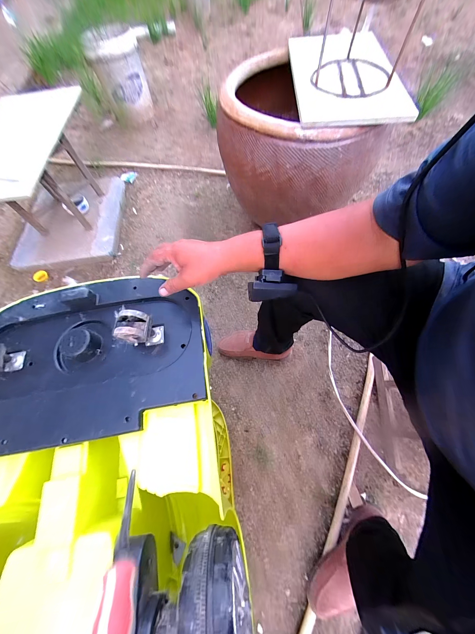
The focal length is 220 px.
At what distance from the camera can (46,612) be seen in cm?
26.6

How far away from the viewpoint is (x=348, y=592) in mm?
509

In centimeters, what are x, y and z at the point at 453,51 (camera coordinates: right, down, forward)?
(126.6, -155.4, 131.3)

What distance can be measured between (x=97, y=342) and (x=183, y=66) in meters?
2.352

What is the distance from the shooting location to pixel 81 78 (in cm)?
142.7

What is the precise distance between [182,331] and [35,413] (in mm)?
253

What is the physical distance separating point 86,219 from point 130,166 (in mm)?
525

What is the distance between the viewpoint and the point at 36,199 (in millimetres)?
1234

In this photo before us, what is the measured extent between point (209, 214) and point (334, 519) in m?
1.241

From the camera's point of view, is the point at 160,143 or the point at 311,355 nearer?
the point at 311,355

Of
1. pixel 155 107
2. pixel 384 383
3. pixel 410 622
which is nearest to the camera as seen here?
pixel 410 622

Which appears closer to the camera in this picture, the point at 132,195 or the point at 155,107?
the point at 132,195

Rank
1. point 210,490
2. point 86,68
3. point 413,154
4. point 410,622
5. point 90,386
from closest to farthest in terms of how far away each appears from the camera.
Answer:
1. point 410,622
2. point 210,490
3. point 90,386
4. point 413,154
5. point 86,68

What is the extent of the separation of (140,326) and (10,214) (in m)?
1.425

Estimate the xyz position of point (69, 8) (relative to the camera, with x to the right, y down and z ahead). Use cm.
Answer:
(-92.3, -169.5, 123.3)

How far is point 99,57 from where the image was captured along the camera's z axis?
48.46 inches

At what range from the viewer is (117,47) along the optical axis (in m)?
1.252

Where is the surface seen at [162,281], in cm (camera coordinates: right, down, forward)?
(-14.6, -6.8, 43.3)

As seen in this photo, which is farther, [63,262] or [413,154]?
[413,154]

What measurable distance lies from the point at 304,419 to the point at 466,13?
2.515 metres

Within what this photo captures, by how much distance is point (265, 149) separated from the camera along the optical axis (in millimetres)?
594

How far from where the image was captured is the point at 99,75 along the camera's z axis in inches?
52.45

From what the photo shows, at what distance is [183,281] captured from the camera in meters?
0.337
